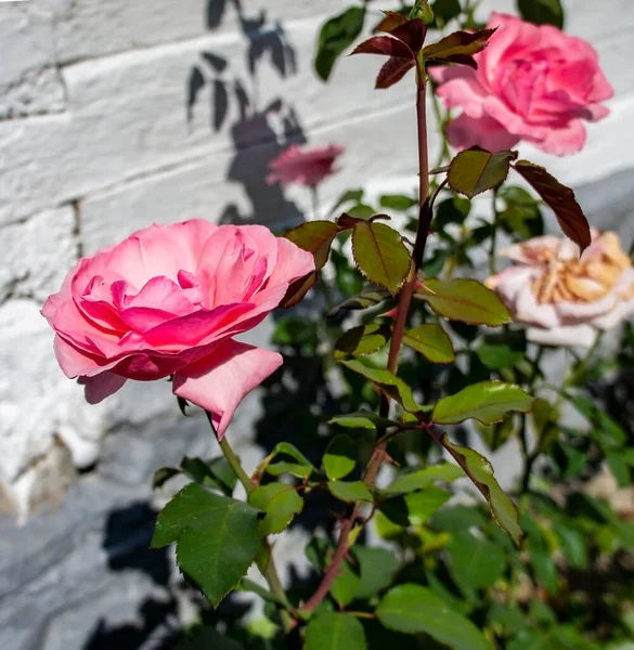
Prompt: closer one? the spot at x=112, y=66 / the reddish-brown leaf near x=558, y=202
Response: the reddish-brown leaf near x=558, y=202

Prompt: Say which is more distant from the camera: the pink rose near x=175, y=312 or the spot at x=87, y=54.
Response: the spot at x=87, y=54

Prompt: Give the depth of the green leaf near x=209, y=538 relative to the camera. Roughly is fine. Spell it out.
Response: four hundred millimetres

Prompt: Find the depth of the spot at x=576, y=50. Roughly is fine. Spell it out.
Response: five hundred four millimetres

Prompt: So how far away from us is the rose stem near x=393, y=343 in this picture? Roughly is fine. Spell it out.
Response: four hundred twenty-seven millimetres

